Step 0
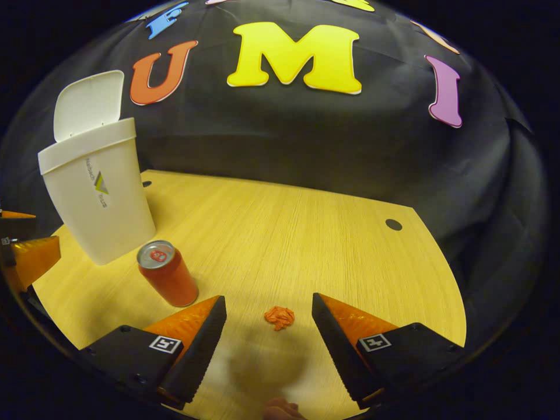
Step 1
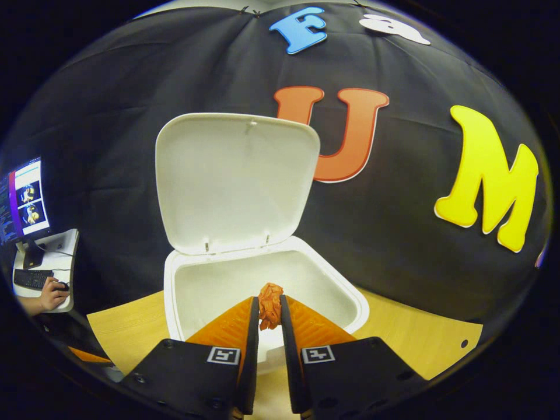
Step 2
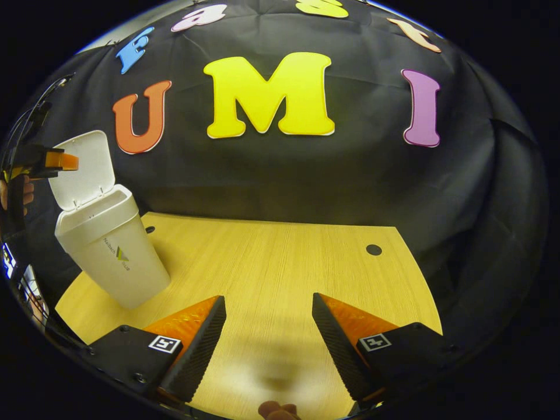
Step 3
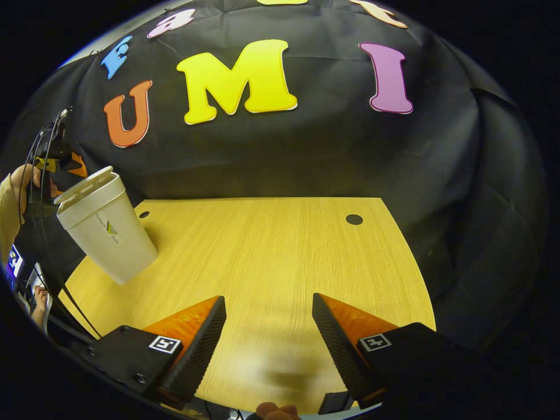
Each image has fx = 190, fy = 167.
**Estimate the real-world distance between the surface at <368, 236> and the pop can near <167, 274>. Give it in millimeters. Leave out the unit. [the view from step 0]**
418

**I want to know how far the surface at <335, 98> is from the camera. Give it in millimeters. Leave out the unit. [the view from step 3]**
424

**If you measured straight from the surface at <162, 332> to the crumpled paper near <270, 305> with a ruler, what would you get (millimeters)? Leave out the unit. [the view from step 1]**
402

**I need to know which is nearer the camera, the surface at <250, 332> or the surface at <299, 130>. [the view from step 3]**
surface at <250, 332>

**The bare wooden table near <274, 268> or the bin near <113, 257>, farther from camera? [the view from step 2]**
bare wooden table

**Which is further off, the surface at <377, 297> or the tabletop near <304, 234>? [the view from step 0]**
tabletop near <304, 234>

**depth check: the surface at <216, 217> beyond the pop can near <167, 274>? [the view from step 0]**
Yes

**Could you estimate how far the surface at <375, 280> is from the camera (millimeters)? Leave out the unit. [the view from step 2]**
424

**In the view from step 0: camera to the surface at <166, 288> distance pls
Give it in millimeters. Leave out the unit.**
181

